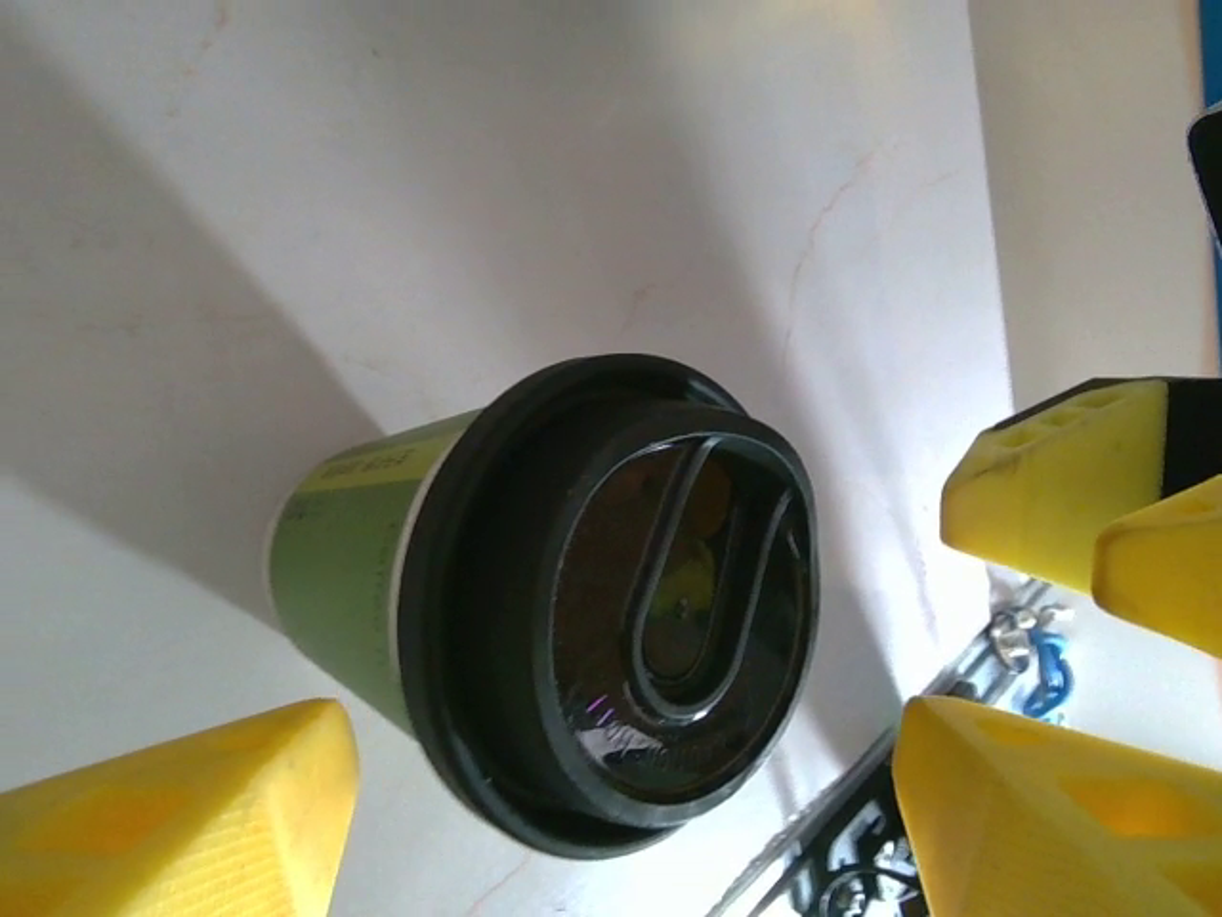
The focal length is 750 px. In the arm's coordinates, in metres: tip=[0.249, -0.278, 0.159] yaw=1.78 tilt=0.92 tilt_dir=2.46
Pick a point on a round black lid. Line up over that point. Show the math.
Round black lid: at (608, 606)
Going straight down, the gripper lands at: (519, 708)
Offset right in the picture ≈ 0.013 m
Offset up in the picture ≈ 0.014 m
Picture right, in the arm's axes = (cos(yaw), sin(yaw)) = (cos(1.78), sin(1.78)) = (-0.208, 0.978)
Picture up, in the arm's axes = (-sin(yaw), cos(yaw)) = (-0.978, -0.208)
Move = offset right × picture right + offset up × picture up = 0.013 × (-0.208, 0.978) + 0.014 × (-0.978, -0.208) = (-0.016, 0.010) m
New position = tip + move = (0.249, -0.278) + (-0.016, 0.010) = (0.233, -0.268) m
Distance to move = √((-0.016)² + 0.010²) = 0.019 m
Lined up before the move (within 0.02 m)? 0.019 < 0.02, so yes
